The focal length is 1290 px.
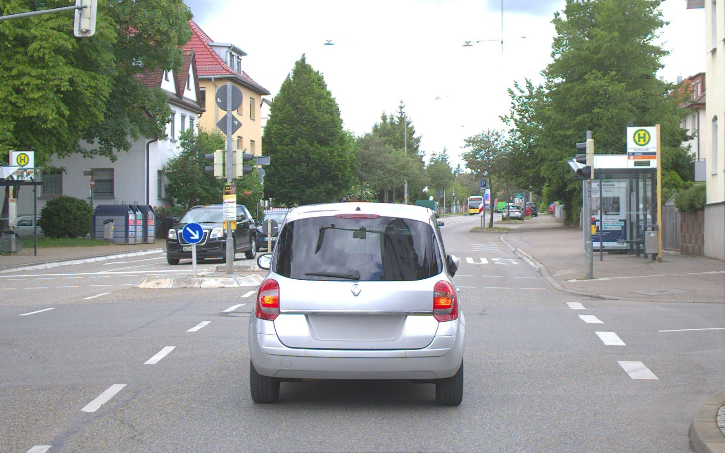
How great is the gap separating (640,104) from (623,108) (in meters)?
3.07

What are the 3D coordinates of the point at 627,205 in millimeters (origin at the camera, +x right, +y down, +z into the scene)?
(7772, -479, 37552)

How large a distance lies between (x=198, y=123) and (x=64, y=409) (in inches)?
2360

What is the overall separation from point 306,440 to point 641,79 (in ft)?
200

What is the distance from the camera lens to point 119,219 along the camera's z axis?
52979mm

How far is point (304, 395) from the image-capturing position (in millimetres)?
9817

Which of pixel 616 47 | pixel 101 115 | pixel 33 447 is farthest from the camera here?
pixel 616 47

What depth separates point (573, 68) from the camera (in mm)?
70310

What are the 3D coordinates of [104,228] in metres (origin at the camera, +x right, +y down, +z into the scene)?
(-11.10, 0.28, 56.03)

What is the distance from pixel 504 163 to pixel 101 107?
29.7m

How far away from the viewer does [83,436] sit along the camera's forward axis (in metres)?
8.75

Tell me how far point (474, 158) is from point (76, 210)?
25542 mm

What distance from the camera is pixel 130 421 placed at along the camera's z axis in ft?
31.0

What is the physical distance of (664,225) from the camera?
33144 mm

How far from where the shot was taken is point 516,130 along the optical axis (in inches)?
2895

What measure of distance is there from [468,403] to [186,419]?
2.07 m

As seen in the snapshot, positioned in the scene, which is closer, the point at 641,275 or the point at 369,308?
the point at 369,308

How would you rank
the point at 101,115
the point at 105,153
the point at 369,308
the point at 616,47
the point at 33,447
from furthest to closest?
1. the point at 616,47
2. the point at 105,153
3. the point at 101,115
4. the point at 369,308
5. the point at 33,447

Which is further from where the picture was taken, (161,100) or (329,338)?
(161,100)

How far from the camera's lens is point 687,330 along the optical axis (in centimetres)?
1733

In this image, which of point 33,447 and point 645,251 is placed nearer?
point 33,447

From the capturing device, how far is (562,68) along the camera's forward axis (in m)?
72.7

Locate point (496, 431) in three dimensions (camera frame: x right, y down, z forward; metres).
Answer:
(0.97, 1.48, 9.22)
